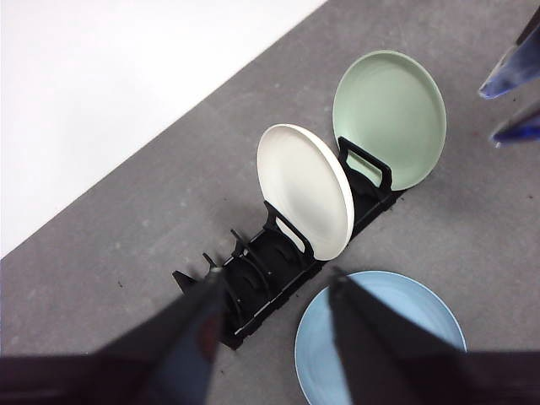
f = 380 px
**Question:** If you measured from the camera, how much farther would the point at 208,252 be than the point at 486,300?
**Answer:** Roughly 18.1 cm.

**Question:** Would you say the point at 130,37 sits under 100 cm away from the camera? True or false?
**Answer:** true

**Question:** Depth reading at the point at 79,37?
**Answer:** It's roughly 68.7 cm from the lens.

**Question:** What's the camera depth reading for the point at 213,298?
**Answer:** It's 10.8 cm away.

